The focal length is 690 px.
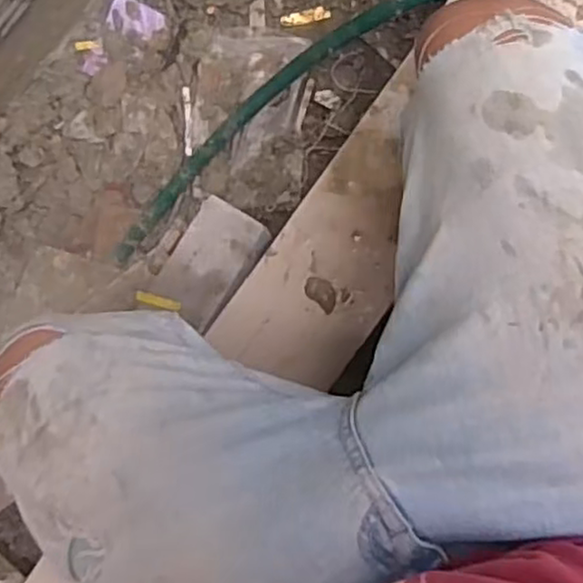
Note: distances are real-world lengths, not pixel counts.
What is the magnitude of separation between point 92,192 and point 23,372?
1.087ft

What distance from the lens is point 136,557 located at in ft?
1.490

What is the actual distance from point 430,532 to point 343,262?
0.888 feet

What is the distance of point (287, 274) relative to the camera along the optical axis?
629 millimetres

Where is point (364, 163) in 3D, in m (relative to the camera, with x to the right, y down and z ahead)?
(0.067, -0.119, 0.613)

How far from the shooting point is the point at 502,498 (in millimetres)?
390

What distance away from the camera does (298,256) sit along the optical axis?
2.059ft

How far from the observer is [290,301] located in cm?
63.1

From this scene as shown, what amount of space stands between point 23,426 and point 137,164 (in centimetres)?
37.3

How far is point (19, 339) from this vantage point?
1.754ft

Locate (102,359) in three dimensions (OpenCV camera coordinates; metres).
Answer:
(-0.133, 0.043, 0.517)

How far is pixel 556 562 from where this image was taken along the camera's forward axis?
0.356 metres

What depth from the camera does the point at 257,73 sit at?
779 millimetres

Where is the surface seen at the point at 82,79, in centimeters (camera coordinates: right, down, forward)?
(-24.2, -24.9, 77.7)

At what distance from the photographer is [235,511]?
442mm

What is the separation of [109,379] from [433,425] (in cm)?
22.7
